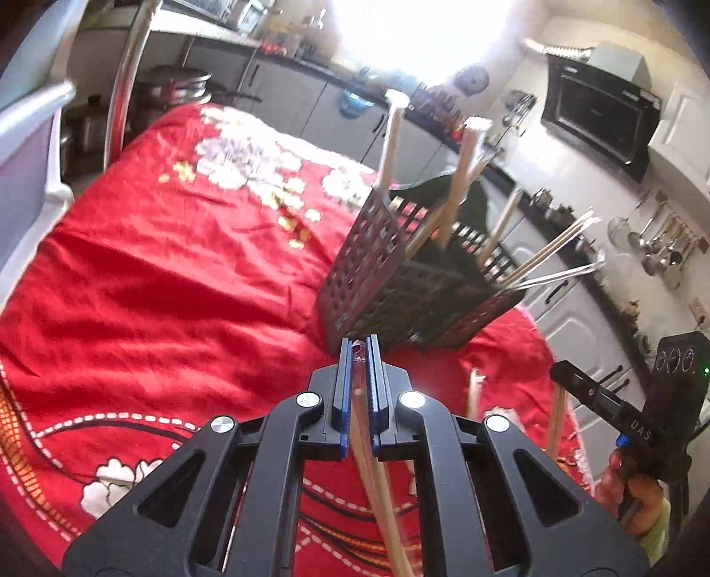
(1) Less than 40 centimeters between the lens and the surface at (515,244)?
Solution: No
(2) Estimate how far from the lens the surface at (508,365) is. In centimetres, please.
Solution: 31.9
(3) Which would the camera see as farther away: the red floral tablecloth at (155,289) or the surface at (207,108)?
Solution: surface at (207,108)
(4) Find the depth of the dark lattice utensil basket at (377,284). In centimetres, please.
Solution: 17.6
